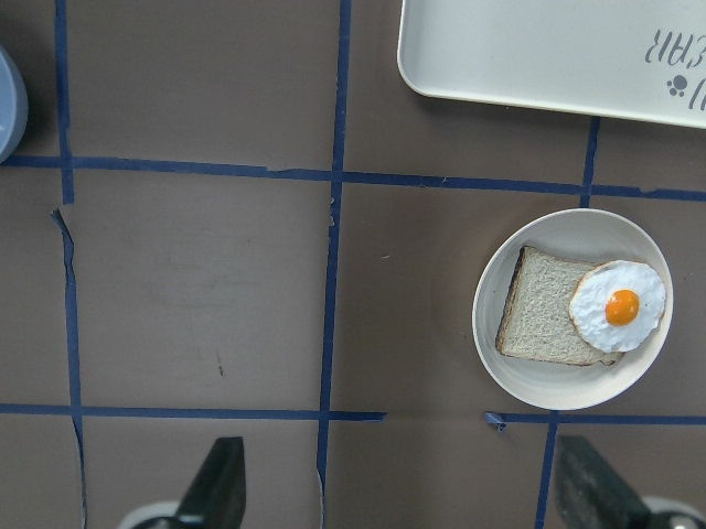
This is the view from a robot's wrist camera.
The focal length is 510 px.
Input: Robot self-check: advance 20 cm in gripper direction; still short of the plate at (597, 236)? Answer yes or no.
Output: Yes
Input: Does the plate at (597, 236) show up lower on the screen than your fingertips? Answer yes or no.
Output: No.
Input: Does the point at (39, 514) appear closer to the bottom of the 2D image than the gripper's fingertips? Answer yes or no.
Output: Yes.
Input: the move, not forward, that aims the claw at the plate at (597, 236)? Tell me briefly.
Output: 21.7 cm right and 4.9 cm up, then it's aligned.
